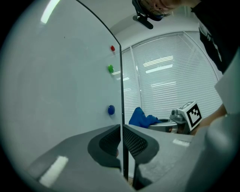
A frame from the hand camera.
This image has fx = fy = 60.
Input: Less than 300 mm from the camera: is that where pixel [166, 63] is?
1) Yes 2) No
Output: 2) No
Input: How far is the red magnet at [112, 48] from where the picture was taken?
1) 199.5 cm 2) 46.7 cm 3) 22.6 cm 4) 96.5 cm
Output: 3) 22.6 cm
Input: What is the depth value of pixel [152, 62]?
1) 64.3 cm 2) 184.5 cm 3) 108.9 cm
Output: 1) 64.3 cm
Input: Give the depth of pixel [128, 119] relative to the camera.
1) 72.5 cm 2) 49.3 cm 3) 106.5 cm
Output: 1) 72.5 cm
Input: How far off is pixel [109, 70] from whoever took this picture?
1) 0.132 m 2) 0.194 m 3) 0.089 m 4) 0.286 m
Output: 2) 0.194 m
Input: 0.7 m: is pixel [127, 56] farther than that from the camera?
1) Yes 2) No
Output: 1) Yes
